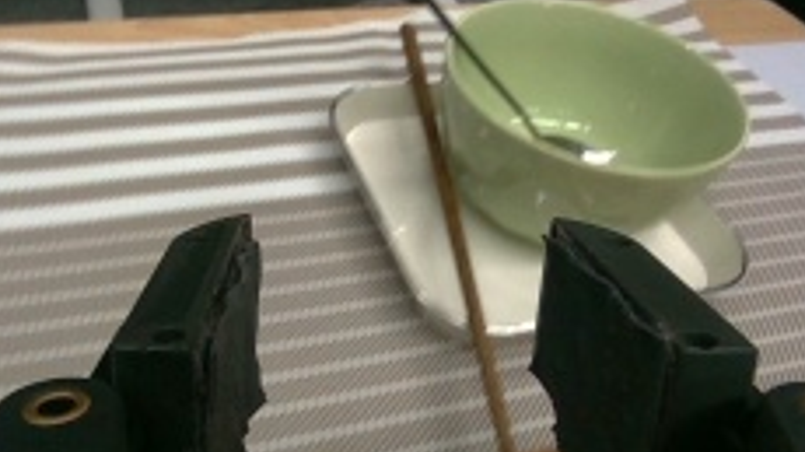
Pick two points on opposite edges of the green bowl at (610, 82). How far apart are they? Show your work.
Real size ≈ 12.0 cm
Opposite edges: (444, 127), (737, 97)
Apparent size = √((737 − 444)² + (127 − 97)²) = 295 px
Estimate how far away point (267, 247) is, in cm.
30.6
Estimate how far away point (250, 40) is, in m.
0.424
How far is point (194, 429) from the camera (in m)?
0.075
